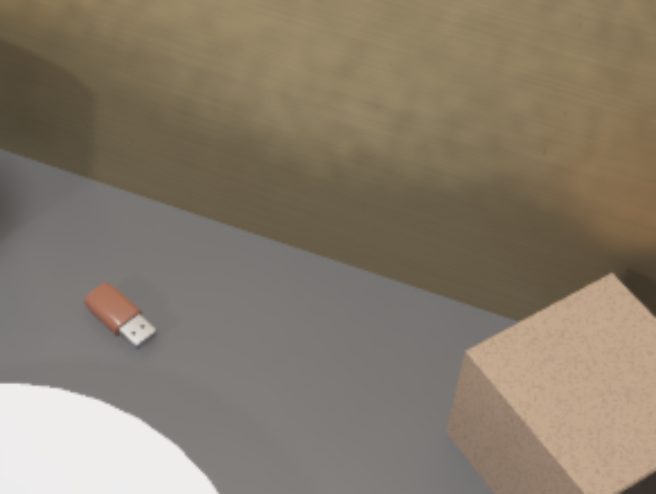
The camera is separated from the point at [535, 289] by 590 mm.
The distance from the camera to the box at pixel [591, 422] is 507 mm.
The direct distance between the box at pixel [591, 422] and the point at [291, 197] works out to 173 mm.
